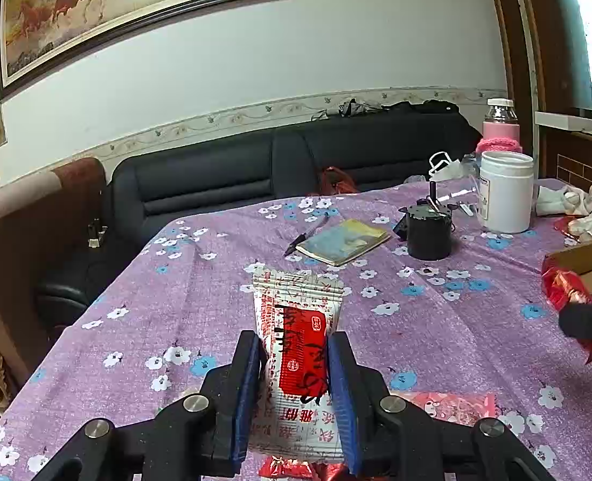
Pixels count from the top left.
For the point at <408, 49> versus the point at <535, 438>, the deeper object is the point at <408, 49>.
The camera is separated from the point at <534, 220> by 42 centimetres.
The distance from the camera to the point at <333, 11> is 137 centimetres.
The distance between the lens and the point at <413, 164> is 141 centimetres.
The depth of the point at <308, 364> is 11 centimetres.
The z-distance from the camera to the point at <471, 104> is 153 centimetres.
